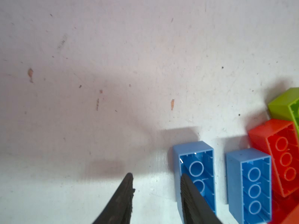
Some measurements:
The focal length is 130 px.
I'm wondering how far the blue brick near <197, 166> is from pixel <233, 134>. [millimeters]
55 mm
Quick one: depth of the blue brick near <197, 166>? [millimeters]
114 mm
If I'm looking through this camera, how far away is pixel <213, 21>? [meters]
0.115 m
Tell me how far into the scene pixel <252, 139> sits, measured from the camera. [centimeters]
12.4 cm
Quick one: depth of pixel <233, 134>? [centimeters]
13.0 cm
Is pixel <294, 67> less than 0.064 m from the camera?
Nope
